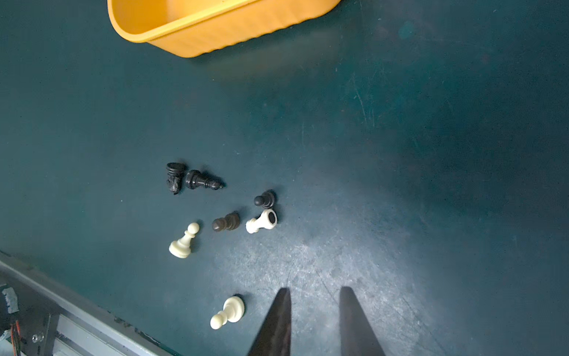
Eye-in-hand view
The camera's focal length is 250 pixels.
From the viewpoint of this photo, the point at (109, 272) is 14 inches away.
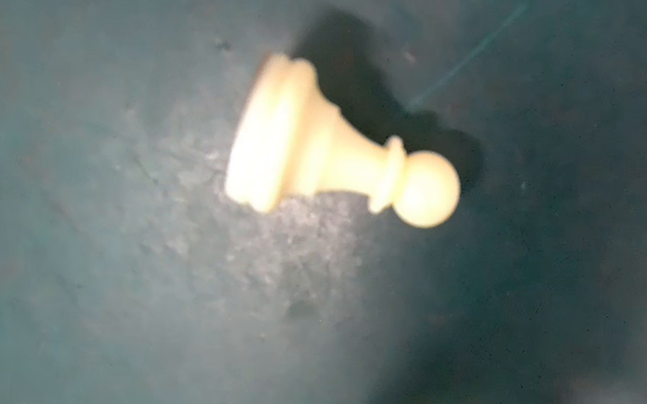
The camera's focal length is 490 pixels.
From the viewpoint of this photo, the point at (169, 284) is 4 inches away.
